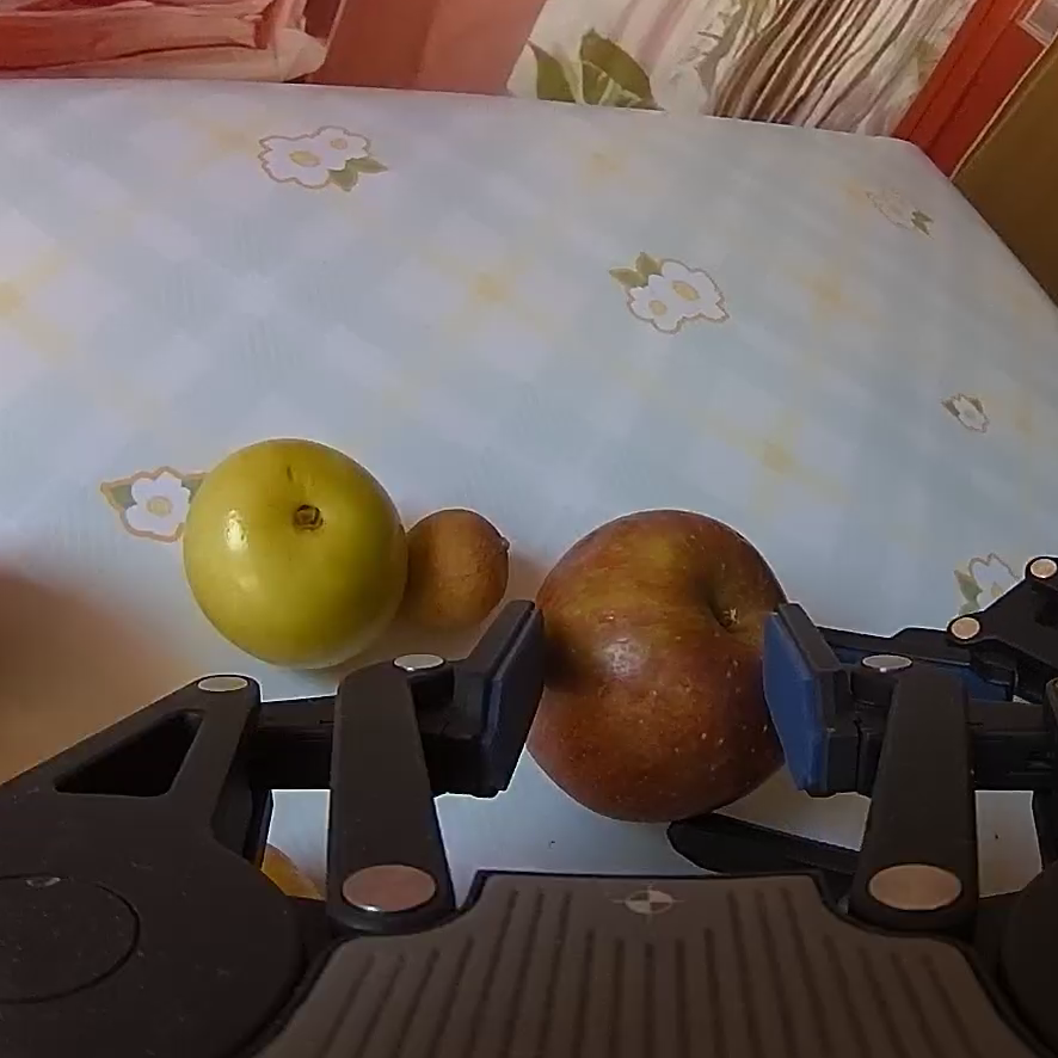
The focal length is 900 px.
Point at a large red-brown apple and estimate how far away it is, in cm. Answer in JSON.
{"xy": [652, 719], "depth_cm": 15.3}
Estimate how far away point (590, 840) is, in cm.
18.6
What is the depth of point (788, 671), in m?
0.129
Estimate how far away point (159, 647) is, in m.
0.168
